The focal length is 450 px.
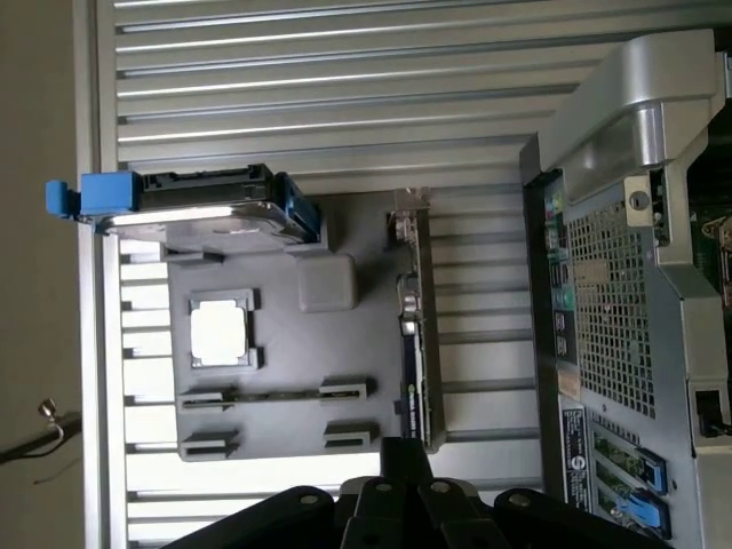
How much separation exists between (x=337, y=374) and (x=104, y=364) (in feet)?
0.670

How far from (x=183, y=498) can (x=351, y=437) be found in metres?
0.160

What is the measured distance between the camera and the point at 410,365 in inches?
11.31

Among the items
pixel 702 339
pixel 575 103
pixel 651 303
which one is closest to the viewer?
pixel 702 339

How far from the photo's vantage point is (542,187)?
347mm

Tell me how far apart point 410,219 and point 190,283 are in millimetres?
196

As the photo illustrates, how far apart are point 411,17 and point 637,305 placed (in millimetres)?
298

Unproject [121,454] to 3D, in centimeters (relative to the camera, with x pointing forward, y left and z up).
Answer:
(37.6, 20.5, -14.7)

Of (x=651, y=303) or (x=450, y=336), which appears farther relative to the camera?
(x=450, y=336)

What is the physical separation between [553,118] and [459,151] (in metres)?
0.093

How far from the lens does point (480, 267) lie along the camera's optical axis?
368mm

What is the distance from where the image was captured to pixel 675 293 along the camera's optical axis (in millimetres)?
197

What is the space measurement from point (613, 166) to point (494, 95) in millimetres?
164

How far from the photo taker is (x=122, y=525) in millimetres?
373

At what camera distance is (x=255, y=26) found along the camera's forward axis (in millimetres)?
386

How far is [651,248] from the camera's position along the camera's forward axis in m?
0.212

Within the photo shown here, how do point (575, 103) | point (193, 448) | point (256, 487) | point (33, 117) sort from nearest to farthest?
point (575, 103) → point (193, 448) → point (256, 487) → point (33, 117)

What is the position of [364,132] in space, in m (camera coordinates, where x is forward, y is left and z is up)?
(0.378, 0.001, 0.124)

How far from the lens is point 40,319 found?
1242 millimetres

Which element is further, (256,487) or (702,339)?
(256,487)

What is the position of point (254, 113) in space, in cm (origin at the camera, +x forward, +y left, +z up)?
(38.3, 9.4, 14.2)

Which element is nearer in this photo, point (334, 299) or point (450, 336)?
point (334, 299)

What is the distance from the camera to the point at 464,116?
1.225 ft
